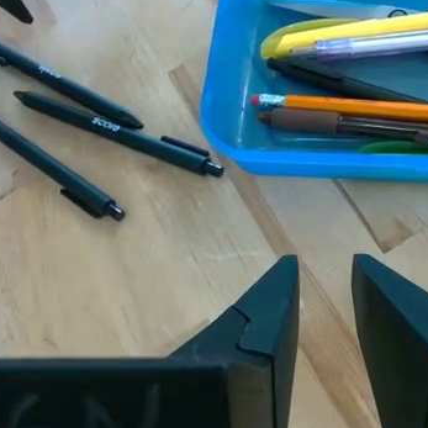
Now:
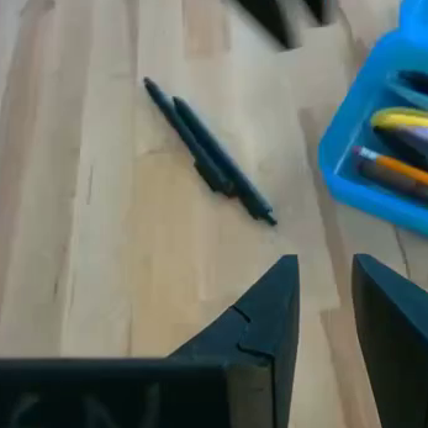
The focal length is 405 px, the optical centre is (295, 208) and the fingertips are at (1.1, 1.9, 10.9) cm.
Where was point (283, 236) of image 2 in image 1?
[203, 244]
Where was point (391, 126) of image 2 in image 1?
[287, 53]
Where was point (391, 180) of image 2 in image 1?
[310, 123]
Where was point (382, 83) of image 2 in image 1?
out of view
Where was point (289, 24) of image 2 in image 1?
out of view
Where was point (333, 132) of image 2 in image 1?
[214, 89]
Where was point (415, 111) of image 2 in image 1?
[310, 23]
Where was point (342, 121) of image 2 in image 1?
[221, 70]
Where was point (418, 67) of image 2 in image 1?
out of view
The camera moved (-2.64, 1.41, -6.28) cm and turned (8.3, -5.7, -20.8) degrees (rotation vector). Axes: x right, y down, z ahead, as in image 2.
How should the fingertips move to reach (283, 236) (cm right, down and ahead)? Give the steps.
Same point in image 1: (203, 244)
Lens distortion: small
With the camera's turn undone = (203, 244) rotated by (-8.3, 5.7, 20.8) degrees = (225, 274)
Shift in x = 225 - 283 = -58 px
Pixels from centre = 225 - 295 = -70 px
Depth = (focal length * move right - pixels from centre * move ahead) / shift = (405 * (-2.64) - (-70) * (-6.28)) / (-58) = (-1069.2 - 439.6) / (-58) = -1508.8 / (-58) = 26.0 cm
Right of the camera = (x - centre x) * depth / focal length = (283 - 295) * 26.0 / 405 = -0.8 cm
Down from the camera = (y - centre y) * depth / focal length = (236 - 208) * 26.0 / 405 = 1.8 cm
From the fingertips = (right, down, depth) - fingertips = (-0.8, 1.8, 26.0) - (1.1, 1.9, 10.9) = (-1.9, -0.1, 15.1) cm
Between the fingers? no
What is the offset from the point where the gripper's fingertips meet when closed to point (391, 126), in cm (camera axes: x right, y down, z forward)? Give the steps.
Same point in image 1: (287, 53)
Lens distortion: small
With the camera's turn undone = (287, 53) rotated by (-8.3, 5.7, 20.8) degrees = (370, 129)
Shift in x = 370 - 391 = -21 px
Pixels from centre = 370 - 295 = 75 px
Depth = (focal length * move right - pixels from centre * move ahead) / shift = (405 * (-2.64) - 75 * (-6.28)) / (-21) = (-1069.2 - (-471)) / (-21) = -598.2 / (-21) = 28.5 cm
Right of the camera = (x - centre x) * depth / focal length = (391 - 295) * 28.5 / 405 = 6.8 cm
Down from the camera = (y - centre y) * depth / focal length = (126 - 208) * 28.5 / 405 = -5.8 cm
From the fingertips = (right, down, depth) - fingertips = (6.8, -5.8, 28.5) - (1.1, 1.9, 10.9) = (5.7, -7.7, 17.6) cm
Between the fingers? no
